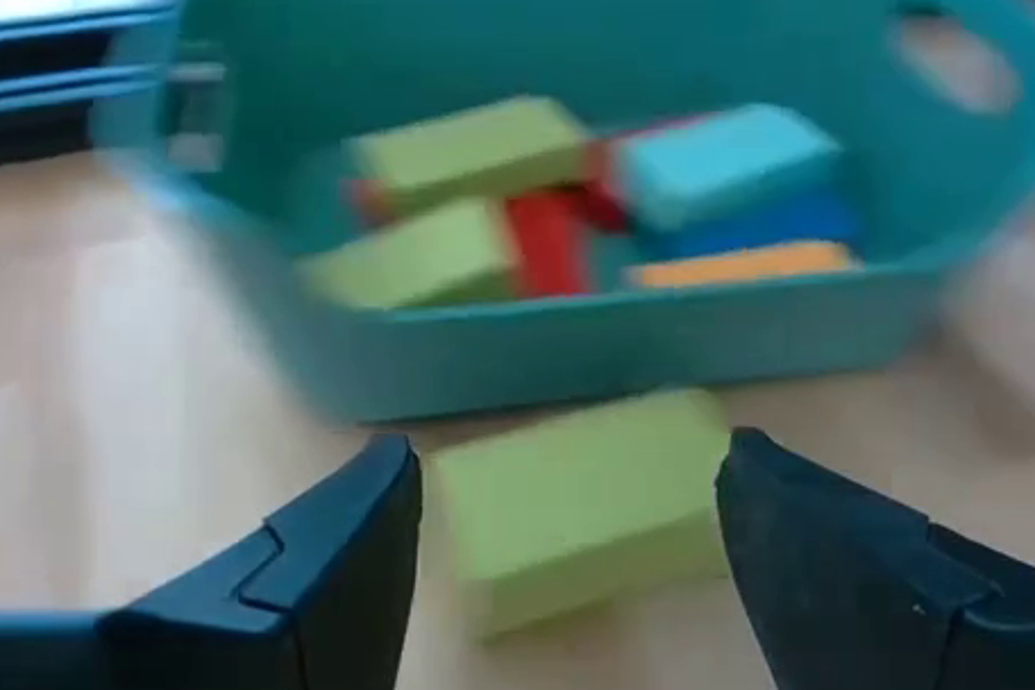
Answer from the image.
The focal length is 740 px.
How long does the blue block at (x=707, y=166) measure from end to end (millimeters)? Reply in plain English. Looks like 65 mm.
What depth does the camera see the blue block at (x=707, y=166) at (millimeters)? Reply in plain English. Approximately 221 mm.
